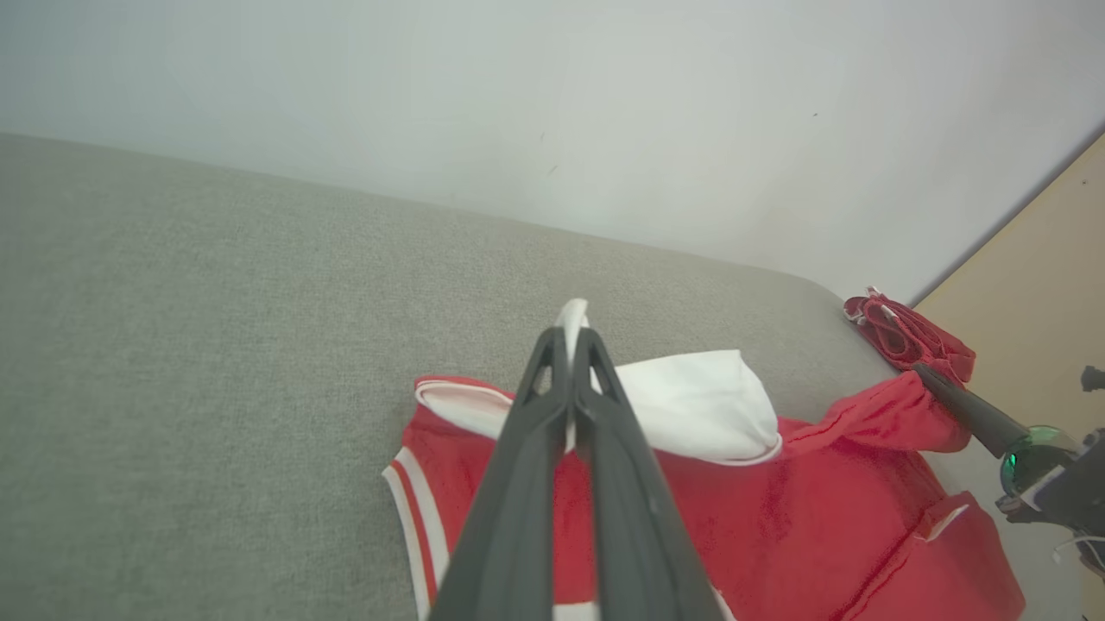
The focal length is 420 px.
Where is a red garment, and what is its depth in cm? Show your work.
Pixel: (903, 335)
Endpoints: (892, 363), (923, 317)
Span in the image = √((923 − 892)² + (363 − 317)²) = 55 px
Physical span ≈ 7.0 cm
Depth = focal length × physical span ÷ span in the image = 420 × 7.0 ÷ 55 = 53.5 cm
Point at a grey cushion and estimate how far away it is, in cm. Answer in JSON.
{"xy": [236, 304], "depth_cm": 20.8}
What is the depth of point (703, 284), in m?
0.47
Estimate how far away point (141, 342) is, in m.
0.18
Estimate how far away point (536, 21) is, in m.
0.45
